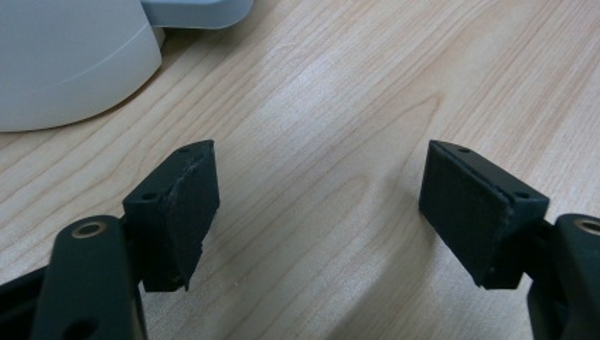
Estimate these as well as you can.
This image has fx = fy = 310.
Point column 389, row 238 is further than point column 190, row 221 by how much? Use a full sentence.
Point column 389, row 238 is farther from the camera than point column 190, row 221 by 2.5 centimetres.

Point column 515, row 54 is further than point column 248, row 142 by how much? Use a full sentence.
Point column 515, row 54 is farther from the camera than point column 248, row 142 by 2.1 centimetres.

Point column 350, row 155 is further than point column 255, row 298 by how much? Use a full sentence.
Point column 350, row 155 is farther from the camera than point column 255, row 298 by 2.1 centimetres.

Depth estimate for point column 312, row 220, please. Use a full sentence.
Looking through the camera, point column 312, row 220 is about 10.3 centimetres away.

